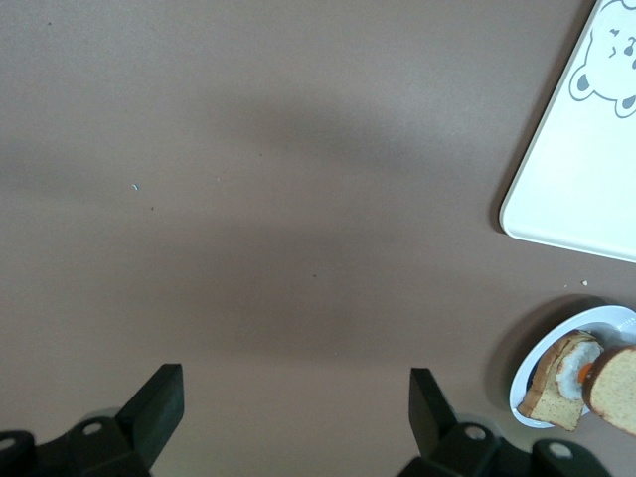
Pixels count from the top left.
What's the z-distance of the surface at x=382, y=349 from the camera?
0.47 meters
Estimate, in the real 3D scene, the distance from the surface at x=49, y=286 to the surface at x=547, y=352.
0.59 meters
How far is the surface at x=29, y=289 from where the picture was taken?
0.34 meters
